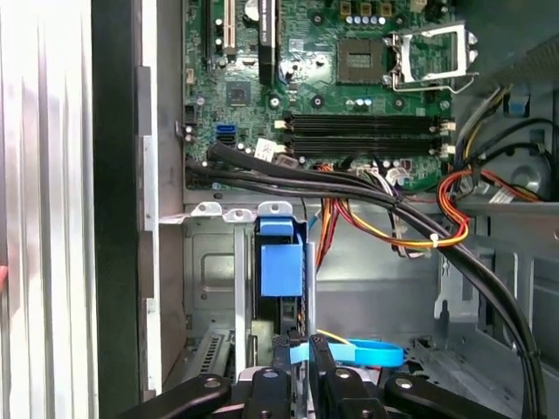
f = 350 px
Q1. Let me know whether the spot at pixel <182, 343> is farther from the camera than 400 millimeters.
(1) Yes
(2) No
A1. (2) No

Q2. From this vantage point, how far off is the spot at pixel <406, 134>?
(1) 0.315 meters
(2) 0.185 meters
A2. (1) 0.315 meters

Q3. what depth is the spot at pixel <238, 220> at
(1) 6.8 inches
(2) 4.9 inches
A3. (1) 6.8 inches

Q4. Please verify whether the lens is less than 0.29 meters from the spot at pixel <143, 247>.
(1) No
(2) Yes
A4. (2) Yes

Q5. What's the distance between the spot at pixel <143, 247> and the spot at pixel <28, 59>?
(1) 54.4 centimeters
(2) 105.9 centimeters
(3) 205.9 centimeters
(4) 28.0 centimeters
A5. (4) 28.0 centimeters

